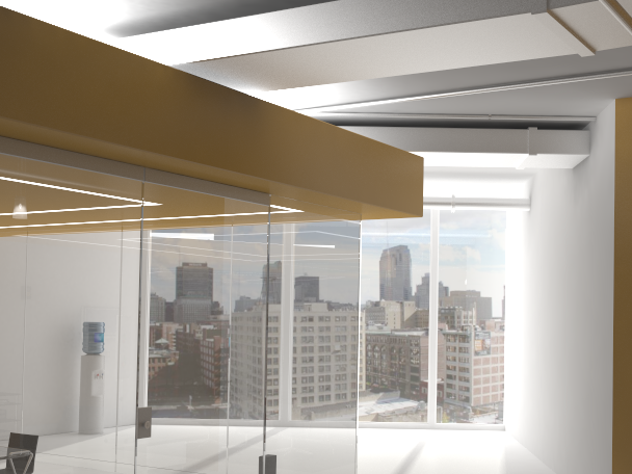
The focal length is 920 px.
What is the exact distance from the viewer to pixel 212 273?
834 centimetres

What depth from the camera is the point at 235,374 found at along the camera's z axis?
8.55 metres

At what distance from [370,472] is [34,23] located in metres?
8.14

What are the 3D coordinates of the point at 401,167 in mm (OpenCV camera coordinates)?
(962, -770, 10325)

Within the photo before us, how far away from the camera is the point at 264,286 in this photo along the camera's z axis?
8.97m

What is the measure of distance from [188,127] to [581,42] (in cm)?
306

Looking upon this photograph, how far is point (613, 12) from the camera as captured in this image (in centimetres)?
501

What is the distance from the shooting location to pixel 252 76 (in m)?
7.68

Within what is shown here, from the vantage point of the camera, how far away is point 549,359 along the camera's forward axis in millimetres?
13157

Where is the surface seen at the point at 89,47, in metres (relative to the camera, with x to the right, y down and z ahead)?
(-1.56, -1.31, 6.58)

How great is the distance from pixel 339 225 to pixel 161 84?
3.44 meters

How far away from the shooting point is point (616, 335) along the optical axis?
9591 millimetres

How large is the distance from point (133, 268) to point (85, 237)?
548 mm

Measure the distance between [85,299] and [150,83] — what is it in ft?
5.58

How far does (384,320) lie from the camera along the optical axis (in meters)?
17.8

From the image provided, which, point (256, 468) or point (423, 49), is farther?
point (256, 468)

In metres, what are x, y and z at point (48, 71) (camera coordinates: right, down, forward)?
(-1.76, -1.09, 6.27)

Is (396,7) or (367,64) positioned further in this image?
(367,64)

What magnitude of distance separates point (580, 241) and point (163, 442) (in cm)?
606

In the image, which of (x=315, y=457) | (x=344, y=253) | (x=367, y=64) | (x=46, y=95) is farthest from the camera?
(x=344, y=253)

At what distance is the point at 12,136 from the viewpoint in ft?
21.5

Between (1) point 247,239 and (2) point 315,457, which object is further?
(2) point 315,457

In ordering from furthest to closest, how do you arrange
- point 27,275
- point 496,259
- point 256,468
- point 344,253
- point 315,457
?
point 496,259, point 344,253, point 315,457, point 256,468, point 27,275
